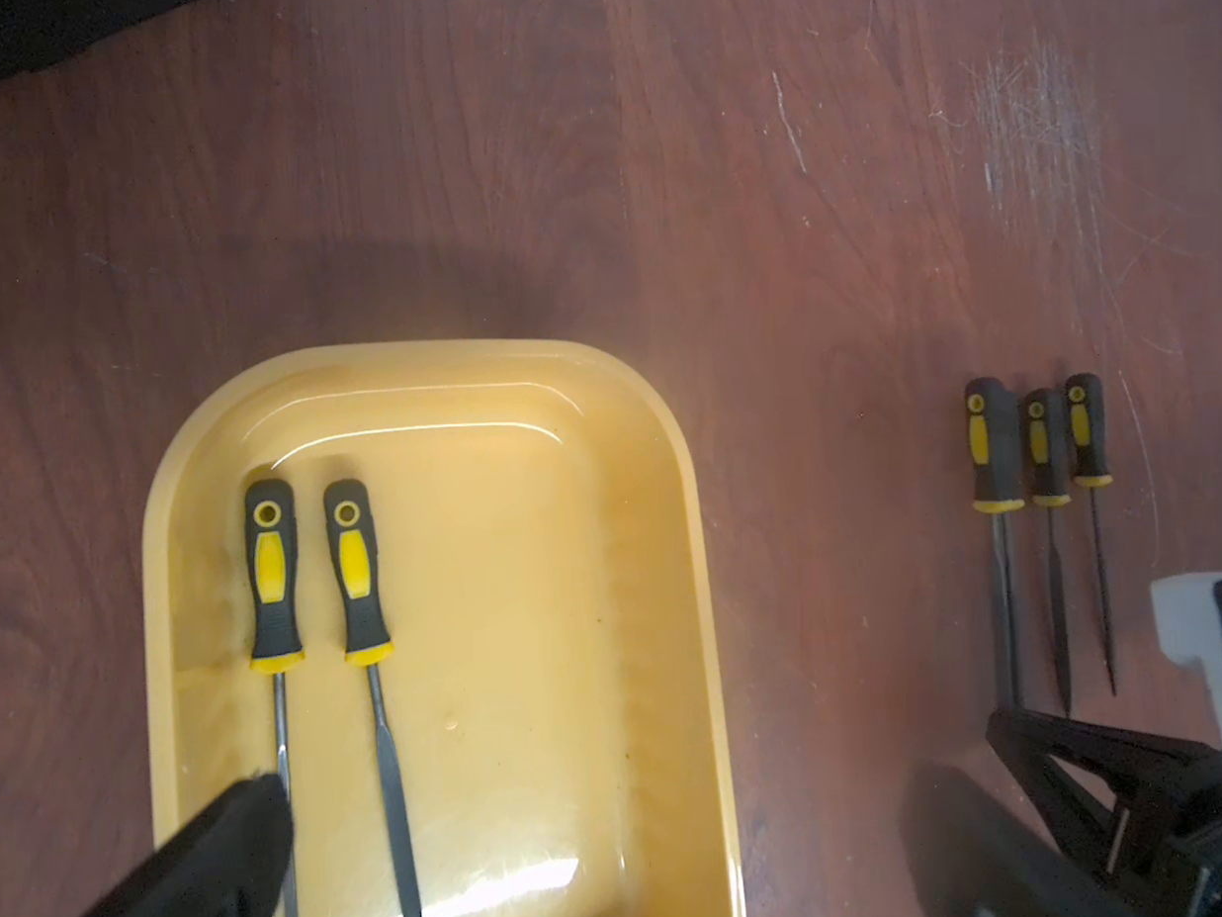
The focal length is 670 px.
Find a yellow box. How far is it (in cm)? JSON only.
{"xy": [514, 452], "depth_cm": 27.9}
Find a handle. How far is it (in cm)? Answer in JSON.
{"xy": [350, 513], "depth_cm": 24.5}
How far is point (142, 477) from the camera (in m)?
0.23
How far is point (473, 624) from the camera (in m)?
0.27
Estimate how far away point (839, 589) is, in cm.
33.2
